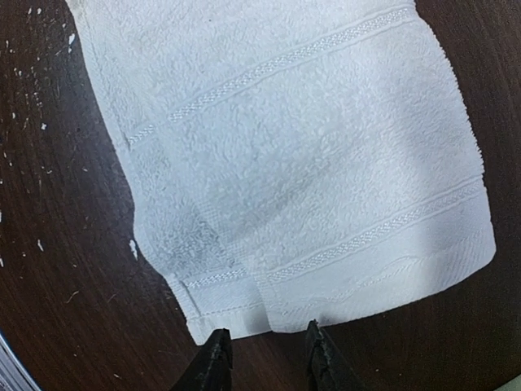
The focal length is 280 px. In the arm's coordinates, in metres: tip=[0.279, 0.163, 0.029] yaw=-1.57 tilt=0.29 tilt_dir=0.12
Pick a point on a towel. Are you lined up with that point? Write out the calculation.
Towel: at (294, 140)
Spot straight below the gripper: (270, 320)
Error right in the picture ≈ 0.010 m
Error up in the picture ≈ 0.072 m
Picture right, in the arm's axes = (cos(yaw), sin(yaw)) = (cos(-1.57), sin(-1.57)) = (0.001, -1.000)
Picture up, in the arm's axes = (-sin(yaw), cos(yaw)) = (1.000, 0.001)
Move = error right × picture right + error up × picture up = 0.010 × (0.001, -1.000) + 0.072 × (1.000, 0.001) = (0.072, -0.010) m
New position = tip + move = (0.279, 0.163) + (0.072, -0.010) = (0.351, 0.153) m
Distance to move = √(0.072² + (-0.010)²) = 0.073 m
Lined up (within 0.02 m)? 0.073 ≥ 0.02, so no
